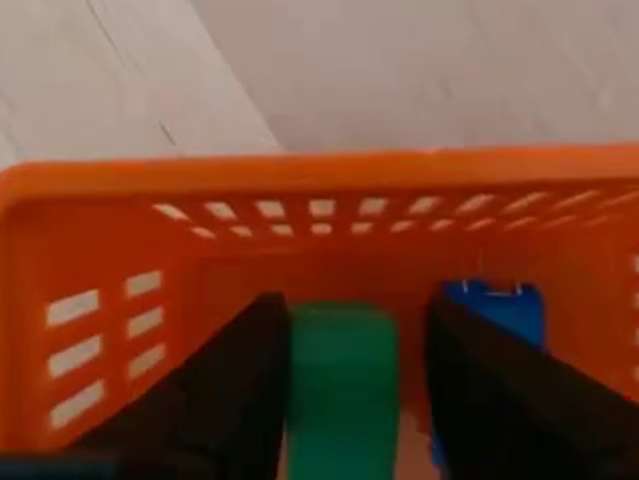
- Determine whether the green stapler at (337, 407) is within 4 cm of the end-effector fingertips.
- Yep
